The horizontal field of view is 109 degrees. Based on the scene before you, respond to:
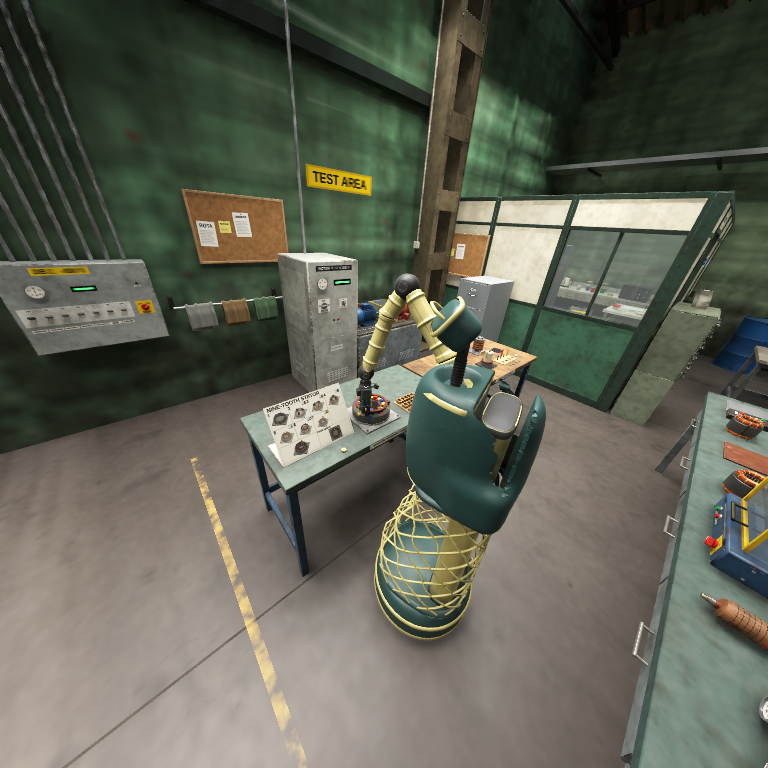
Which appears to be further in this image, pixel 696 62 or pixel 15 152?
pixel 696 62

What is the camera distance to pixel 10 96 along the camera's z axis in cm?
170.3

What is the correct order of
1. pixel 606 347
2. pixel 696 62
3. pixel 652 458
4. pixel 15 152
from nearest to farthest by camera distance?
1. pixel 15 152
2. pixel 652 458
3. pixel 606 347
4. pixel 696 62

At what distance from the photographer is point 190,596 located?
154.2 centimetres

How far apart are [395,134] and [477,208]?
1.438 meters

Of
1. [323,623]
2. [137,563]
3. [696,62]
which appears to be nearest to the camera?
[323,623]

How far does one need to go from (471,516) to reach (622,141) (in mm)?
8364

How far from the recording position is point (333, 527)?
1.941 meters

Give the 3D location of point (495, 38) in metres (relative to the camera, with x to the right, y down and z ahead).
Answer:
(1.534, -4.754, 3.738)

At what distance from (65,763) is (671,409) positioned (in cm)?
578.6

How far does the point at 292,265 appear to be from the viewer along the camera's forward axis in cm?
277.4

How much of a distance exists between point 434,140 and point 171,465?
4655mm

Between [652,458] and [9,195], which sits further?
[652,458]

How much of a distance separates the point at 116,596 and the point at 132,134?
3.168 meters

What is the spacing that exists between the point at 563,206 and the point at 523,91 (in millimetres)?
3047

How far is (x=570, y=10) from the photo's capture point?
3.996m

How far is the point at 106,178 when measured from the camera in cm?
207.8

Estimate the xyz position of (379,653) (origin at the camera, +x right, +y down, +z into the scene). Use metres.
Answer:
(-0.023, 1.373, 1.384)

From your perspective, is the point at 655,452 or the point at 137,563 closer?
the point at 137,563

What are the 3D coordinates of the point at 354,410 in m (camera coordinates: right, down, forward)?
(-0.177, 0.159, 1.630)

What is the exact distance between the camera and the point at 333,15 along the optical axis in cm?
254.0

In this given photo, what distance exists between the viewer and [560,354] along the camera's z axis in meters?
3.650

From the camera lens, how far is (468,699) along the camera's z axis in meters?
1.267
